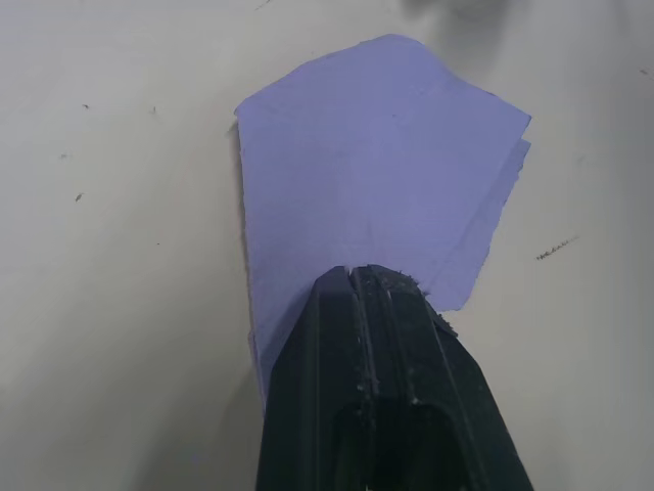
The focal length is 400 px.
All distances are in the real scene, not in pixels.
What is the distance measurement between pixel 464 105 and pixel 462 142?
17 millimetres

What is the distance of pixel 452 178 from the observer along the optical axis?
11.9 centimetres

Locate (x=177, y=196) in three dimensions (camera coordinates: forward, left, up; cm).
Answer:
(10.4, 3.9, 1.2)

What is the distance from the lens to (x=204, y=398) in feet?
0.278

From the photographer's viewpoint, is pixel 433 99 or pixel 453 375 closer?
pixel 453 375

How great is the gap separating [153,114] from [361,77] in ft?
0.211

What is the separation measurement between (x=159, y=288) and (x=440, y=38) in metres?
0.139

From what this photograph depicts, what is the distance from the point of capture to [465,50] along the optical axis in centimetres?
15.6

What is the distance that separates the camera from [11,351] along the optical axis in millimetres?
84

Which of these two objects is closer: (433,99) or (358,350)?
(358,350)

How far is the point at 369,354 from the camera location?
0.203 ft

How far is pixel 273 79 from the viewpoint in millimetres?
124

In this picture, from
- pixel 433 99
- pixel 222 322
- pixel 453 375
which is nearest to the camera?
pixel 453 375

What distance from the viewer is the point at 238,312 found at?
0.092 meters

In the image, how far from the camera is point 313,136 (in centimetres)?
11.4

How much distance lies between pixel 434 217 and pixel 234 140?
60mm

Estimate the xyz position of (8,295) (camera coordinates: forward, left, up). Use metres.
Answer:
(0.088, 0.071, -0.011)

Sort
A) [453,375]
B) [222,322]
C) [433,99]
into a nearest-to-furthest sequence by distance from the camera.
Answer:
[453,375] < [222,322] < [433,99]

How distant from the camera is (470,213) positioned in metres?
0.115

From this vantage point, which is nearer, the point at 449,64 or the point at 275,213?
the point at 275,213

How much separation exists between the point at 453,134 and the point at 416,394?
94 mm

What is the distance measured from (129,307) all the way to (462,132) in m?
0.108

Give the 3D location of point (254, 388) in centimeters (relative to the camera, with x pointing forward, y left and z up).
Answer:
(8.6, 1.6, -3.1)
